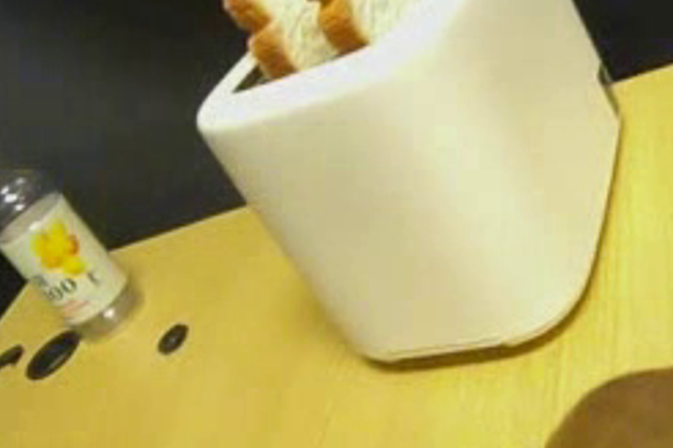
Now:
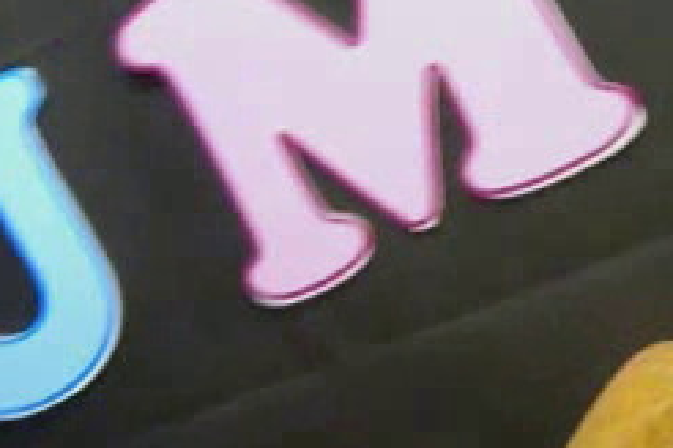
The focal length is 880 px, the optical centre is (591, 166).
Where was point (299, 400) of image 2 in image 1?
out of view
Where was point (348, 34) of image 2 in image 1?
out of view
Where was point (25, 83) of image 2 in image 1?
out of view
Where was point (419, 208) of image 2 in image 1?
out of view
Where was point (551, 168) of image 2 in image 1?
out of view
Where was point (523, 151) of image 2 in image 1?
out of view
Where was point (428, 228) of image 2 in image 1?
out of view
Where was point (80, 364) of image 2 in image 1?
out of view
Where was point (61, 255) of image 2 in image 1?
out of view
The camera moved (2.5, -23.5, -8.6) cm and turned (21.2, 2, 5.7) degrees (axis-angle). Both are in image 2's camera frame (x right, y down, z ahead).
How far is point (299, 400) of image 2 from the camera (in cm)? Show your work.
In image 1: out of view, so can't triangulate
Depth ≈ 69.1 cm
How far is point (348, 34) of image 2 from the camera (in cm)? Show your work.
In image 1: out of view, so can't triangulate
Depth ≈ 67.1 cm
